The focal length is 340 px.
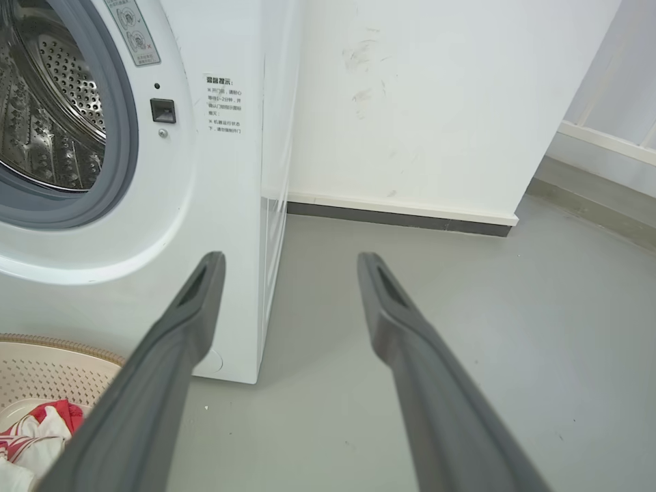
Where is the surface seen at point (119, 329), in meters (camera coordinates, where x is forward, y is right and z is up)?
(0.479, -0.318, -0.128)

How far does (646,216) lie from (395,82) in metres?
1.00

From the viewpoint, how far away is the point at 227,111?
0.931ft

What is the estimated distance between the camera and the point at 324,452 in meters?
0.53

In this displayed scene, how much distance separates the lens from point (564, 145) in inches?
56.38

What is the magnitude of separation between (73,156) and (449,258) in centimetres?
95.4

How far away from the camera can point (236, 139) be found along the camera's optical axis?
29.9 centimetres

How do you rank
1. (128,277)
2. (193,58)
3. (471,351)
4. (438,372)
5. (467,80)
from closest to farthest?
(438,372)
(193,58)
(128,277)
(471,351)
(467,80)

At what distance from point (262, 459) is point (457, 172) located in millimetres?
827

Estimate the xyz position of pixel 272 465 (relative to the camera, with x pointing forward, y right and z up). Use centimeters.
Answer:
(50.1, -8.3, -33.2)

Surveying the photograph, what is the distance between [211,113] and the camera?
0.28 m

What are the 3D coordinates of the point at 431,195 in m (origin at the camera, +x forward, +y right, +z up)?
(1.000, 0.290, 0.147)

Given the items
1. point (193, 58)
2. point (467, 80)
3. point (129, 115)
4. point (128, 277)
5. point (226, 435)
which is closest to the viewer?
point (193, 58)

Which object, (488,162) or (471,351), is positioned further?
(488,162)

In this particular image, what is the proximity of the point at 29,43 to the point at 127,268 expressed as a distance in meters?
0.58

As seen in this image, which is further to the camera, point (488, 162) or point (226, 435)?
point (488, 162)

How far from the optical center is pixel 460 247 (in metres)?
1.02

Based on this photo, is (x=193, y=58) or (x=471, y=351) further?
(x=471, y=351)

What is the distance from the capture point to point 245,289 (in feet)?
1.38

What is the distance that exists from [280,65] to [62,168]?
536 millimetres

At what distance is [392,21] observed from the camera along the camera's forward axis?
0.74 meters

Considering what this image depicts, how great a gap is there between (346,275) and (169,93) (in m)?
0.64

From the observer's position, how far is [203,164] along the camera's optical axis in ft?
1.03
